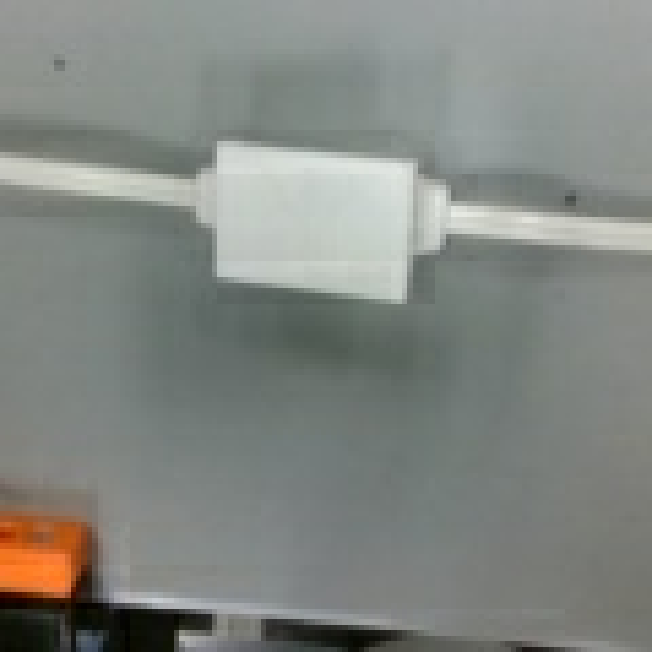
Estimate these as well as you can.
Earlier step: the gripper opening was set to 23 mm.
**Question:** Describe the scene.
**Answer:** A white box-shaped piece sits in the middle of a plain grey surface, with a pale cable or strip running out of each side. An orange object is partly visible at the lower left, and there is dark clutter along the bottom edge. The picture is rather blurry.

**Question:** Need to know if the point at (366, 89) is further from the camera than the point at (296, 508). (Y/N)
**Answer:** N.

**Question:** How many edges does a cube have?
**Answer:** A cube has twelve edges.

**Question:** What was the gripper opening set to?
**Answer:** 23 mm

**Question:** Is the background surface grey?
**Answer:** Yes, the surface is grey.

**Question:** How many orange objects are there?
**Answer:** One

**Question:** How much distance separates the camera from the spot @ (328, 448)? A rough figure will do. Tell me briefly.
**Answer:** About 226 mm.

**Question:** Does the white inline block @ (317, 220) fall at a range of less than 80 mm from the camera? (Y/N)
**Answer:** N.

